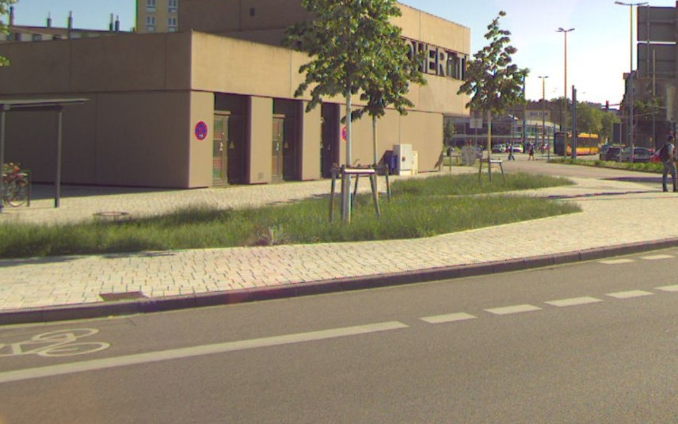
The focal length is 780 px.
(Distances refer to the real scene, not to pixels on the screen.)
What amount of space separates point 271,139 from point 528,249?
62.8 feet

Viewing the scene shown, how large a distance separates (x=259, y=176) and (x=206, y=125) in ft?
10.7

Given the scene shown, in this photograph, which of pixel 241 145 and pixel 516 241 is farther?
pixel 241 145

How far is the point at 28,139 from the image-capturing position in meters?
27.2

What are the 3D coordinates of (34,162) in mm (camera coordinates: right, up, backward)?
(-9942, 1676, -27213)

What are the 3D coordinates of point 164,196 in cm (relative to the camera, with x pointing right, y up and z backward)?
(-440, 41, -2072)

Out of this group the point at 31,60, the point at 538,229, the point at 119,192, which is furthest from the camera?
the point at 31,60

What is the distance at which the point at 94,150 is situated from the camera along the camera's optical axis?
25.8m

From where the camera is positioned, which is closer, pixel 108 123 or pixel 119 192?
pixel 119 192

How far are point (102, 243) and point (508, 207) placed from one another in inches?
305

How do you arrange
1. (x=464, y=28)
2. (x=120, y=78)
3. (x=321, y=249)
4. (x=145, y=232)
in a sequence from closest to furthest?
(x=321, y=249) → (x=145, y=232) → (x=120, y=78) → (x=464, y=28)

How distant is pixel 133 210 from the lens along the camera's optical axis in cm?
1737

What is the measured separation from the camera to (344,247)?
10.5 m

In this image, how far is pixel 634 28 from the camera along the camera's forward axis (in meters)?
24.9

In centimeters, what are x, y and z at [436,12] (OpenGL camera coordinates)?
(491, 966, -3842)

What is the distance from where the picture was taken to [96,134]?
25653 mm

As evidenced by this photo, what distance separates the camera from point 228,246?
430 inches

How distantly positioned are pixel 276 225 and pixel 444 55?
29.9 meters

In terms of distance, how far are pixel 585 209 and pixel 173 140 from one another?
42.7 feet

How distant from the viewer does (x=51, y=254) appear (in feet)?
34.3

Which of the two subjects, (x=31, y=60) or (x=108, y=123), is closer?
(x=108, y=123)

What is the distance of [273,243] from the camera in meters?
11.2

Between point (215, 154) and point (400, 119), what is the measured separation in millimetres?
12512
